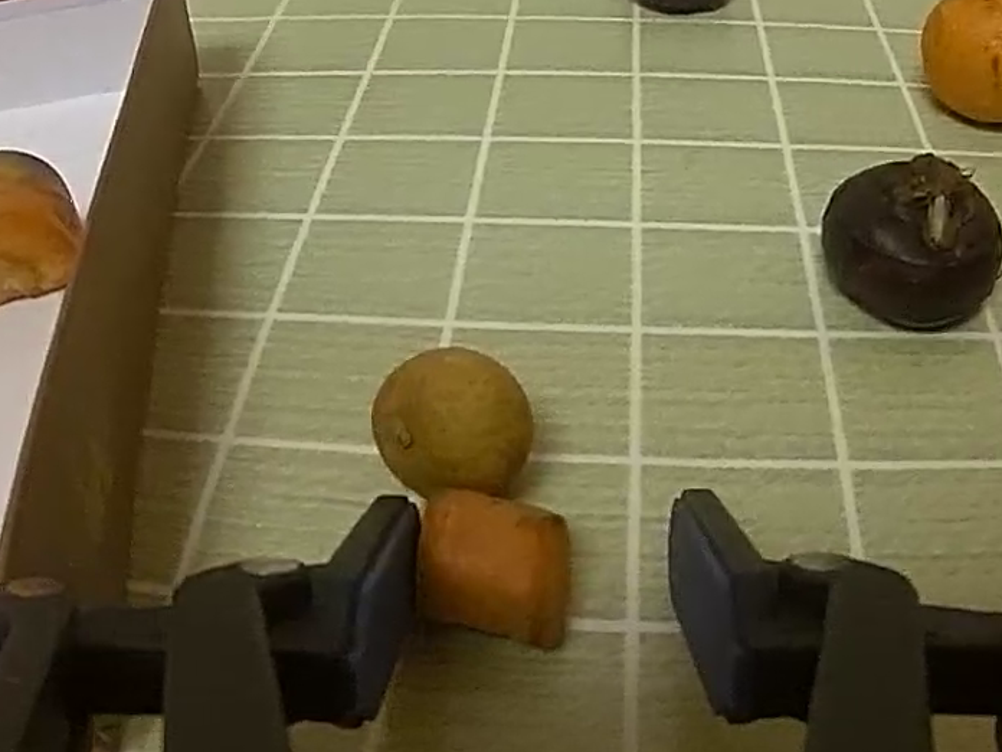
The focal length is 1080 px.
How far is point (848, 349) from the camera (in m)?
0.21
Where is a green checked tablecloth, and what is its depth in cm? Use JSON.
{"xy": [438, 183], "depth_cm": 25.6}
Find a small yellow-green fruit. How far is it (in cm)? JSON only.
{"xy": [451, 419], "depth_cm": 16.7}
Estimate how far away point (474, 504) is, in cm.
14.8
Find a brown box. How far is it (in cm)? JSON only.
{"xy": [117, 209], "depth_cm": 18.7}
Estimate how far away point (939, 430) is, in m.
0.19
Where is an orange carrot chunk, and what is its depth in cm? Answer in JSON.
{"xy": [490, 564], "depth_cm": 14.2}
